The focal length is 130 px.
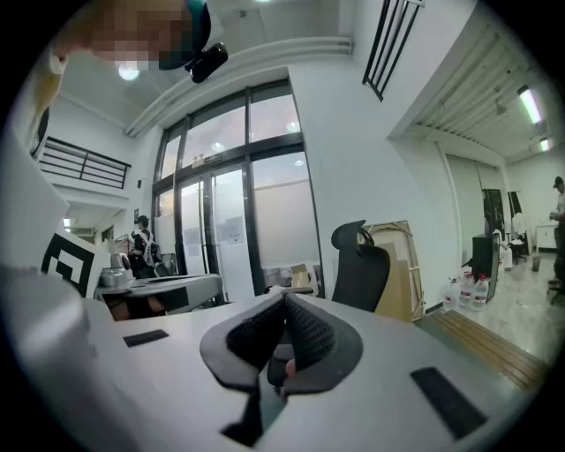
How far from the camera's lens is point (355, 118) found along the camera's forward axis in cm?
146.6

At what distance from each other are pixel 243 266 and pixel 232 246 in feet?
1.081

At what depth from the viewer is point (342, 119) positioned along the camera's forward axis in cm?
150.3

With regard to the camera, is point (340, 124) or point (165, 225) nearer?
point (340, 124)

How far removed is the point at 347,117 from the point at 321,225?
1.616 m

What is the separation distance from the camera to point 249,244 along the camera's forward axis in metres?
1.830

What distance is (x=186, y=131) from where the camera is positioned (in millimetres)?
2101

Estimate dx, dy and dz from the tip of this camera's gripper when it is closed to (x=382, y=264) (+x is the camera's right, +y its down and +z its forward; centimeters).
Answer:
(40.4, 9.5, 36.3)

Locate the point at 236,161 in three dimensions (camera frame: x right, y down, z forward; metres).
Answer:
(-0.771, -1.043, 1.866)

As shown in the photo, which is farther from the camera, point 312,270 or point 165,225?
point 165,225

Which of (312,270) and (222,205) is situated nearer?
(312,270)

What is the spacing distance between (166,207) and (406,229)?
397.6 centimetres

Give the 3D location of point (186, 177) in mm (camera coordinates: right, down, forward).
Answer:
(-1820, -945, 2029)

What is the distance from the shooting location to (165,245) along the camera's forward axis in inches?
83.75

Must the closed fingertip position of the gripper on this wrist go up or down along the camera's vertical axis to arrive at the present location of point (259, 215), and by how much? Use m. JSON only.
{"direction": "up", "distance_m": 0.229}

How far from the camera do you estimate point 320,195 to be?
5.168 feet

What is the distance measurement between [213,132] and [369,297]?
10.043ft

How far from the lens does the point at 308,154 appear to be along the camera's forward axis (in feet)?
5.267

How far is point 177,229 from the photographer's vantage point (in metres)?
2.055

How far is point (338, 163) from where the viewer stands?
153.0 centimetres

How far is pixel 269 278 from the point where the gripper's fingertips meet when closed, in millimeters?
1823

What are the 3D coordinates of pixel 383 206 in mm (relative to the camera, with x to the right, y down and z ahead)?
(1210, -278, 1432)

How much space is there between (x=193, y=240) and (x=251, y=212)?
3.961 feet

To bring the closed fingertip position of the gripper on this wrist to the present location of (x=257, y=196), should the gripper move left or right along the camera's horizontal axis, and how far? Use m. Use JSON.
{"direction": "left", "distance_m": 0.400}

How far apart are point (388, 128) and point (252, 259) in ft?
8.634
